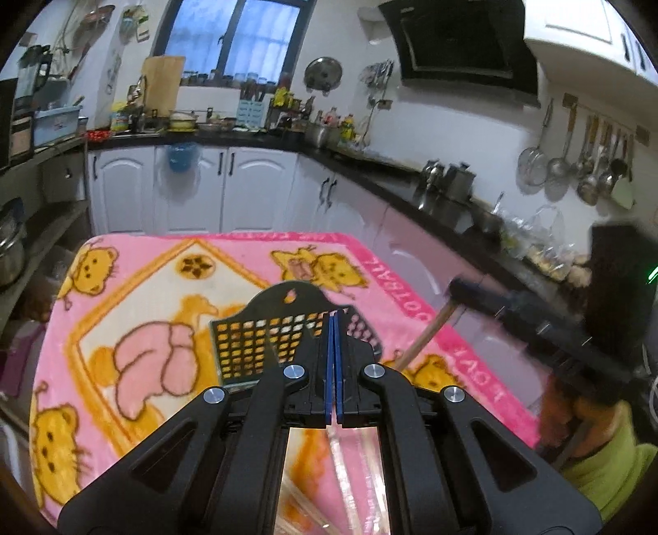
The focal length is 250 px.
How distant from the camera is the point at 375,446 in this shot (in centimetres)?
25.7

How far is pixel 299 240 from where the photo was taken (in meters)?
0.687

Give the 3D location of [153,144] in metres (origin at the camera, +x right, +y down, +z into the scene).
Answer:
(-0.893, -0.598, 0.964)

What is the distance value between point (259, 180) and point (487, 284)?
1.252 m

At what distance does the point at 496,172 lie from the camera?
898 mm

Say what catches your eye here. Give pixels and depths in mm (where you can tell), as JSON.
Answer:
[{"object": "dark counter", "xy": [411, 180]}, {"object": "green sleeve", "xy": [608, 465]}, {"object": "pink bear blanket", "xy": [143, 296], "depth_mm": 363}, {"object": "pale chopstick", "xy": [343, 465], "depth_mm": 225}, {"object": "dark perforated utensil basket", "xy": [255, 345], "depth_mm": 271}]

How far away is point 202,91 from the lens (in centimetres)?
131.2

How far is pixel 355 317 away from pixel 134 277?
42.7cm

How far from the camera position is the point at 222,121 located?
1.328 m

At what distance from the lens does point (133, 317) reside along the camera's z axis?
319mm

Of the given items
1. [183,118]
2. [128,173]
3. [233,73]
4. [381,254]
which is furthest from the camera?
[233,73]

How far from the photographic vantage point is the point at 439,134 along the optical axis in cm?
114.8

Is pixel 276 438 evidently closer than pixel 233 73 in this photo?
Yes

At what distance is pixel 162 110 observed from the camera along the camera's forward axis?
120.8 cm

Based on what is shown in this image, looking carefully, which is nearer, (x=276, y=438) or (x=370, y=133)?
(x=276, y=438)

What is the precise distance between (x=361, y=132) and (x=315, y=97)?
0.506 m

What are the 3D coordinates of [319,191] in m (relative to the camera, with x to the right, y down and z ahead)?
(-0.044, -0.337, 1.178)

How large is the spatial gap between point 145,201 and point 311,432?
4.593 ft
